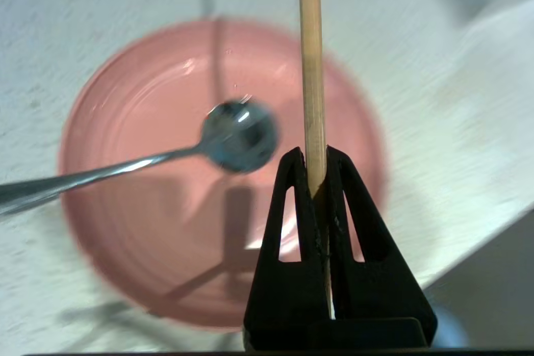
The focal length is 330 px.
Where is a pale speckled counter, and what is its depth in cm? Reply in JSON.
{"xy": [14, 65], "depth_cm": 22.0}
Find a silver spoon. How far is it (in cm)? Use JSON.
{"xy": [116, 169], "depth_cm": 20.2}
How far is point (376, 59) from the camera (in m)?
0.265
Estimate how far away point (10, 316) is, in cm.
18.4
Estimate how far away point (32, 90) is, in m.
0.217
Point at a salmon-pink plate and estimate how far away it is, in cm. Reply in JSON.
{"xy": [135, 233], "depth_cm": 19.9}
